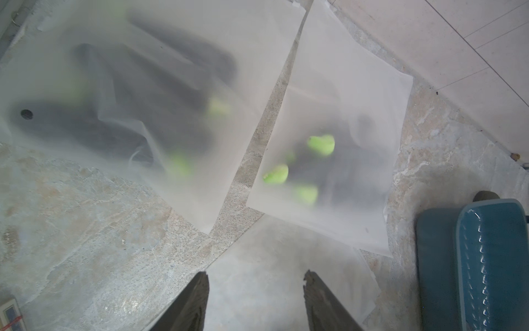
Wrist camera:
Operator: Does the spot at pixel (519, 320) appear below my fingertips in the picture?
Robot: Yes.
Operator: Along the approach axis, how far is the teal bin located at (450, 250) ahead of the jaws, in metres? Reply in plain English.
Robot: Along where the gripper points, the separation between its tips and the teal bin located at (450, 250) is 0.169 metres.
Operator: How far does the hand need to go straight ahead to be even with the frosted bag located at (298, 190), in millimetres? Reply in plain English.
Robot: Looking down the gripper's axis, the fingertips are behind the frosted bag located at (298, 190) by 174 millimetres.
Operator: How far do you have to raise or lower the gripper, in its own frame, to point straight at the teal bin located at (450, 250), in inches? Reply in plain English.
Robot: The TCP, moving up or down in the gripper frame to center on the teal bin located at (450, 250), needs to go 6.6 inches down.
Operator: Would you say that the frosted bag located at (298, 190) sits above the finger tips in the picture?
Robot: Yes.
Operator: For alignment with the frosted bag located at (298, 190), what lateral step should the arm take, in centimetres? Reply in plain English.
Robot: The sideways correction needed to align the end effector with the frosted bag located at (298, 190) is 6.2 centimetres right.
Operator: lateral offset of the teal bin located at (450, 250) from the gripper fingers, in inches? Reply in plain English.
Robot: Laterally, the teal bin located at (450, 250) lies away from the gripper tips by 13.4 inches right.
